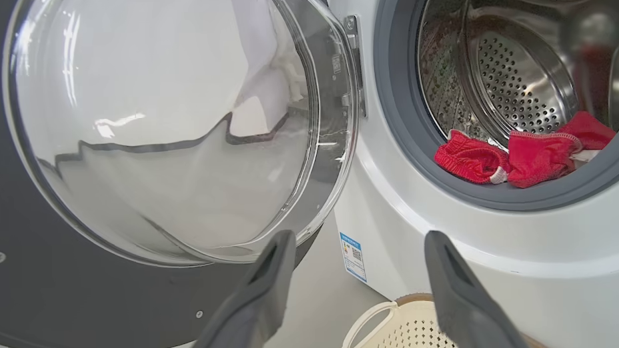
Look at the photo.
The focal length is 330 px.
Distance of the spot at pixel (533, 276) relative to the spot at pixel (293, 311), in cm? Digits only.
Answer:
46.7
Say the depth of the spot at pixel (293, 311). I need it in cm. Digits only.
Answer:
67.2
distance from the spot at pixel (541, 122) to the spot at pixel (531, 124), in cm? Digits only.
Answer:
2.0
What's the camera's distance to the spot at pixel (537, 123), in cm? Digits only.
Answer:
60.7
